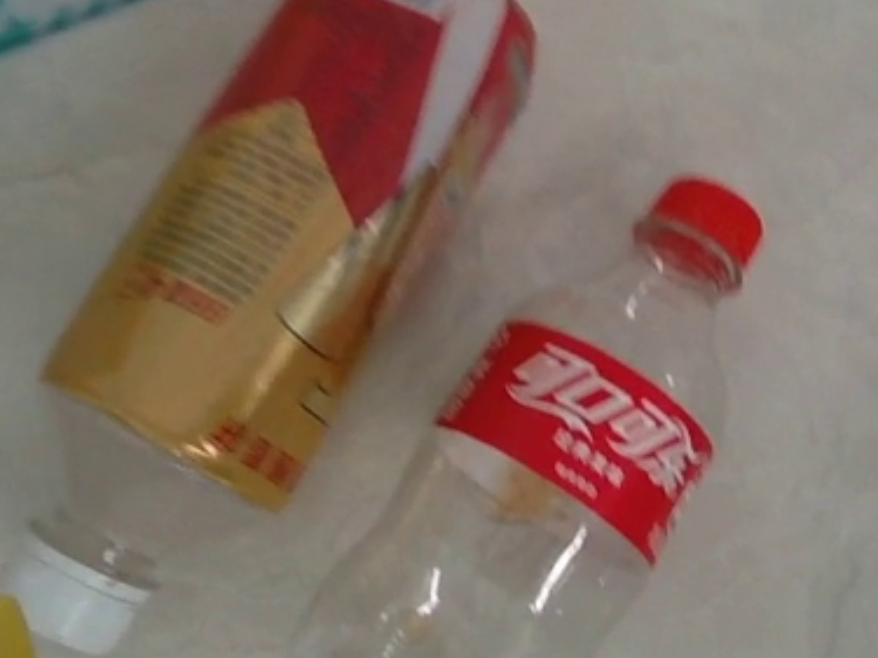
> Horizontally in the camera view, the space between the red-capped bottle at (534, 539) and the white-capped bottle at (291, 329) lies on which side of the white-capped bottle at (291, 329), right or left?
right
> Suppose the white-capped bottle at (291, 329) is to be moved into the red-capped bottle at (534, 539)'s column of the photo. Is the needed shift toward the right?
yes
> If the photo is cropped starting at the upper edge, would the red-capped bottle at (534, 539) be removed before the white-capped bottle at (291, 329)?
no
